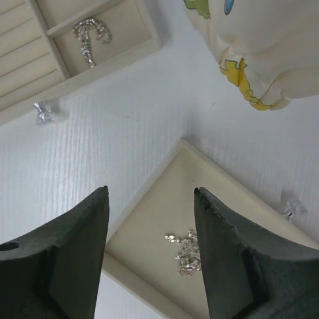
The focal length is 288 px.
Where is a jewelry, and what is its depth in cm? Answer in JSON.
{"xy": [184, 253], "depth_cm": 26.6}
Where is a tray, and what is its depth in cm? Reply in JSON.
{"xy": [235, 197], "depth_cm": 25.7}
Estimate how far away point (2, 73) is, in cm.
24.2
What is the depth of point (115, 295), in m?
0.28
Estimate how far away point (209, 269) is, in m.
0.11
